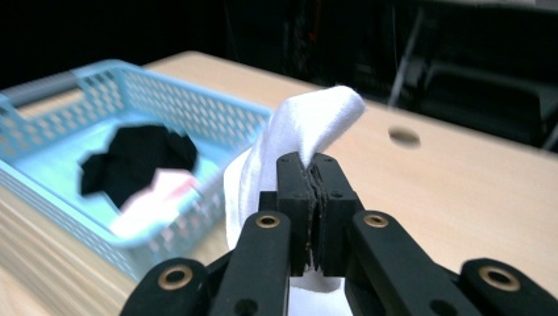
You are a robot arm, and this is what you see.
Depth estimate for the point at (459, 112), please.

1.001 m.

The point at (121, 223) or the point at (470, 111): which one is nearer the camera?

The point at (121, 223).

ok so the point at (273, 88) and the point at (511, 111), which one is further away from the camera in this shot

The point at (511, 111).

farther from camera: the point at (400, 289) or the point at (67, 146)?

The point at (67, 146).

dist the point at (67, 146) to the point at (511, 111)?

1.279 m.

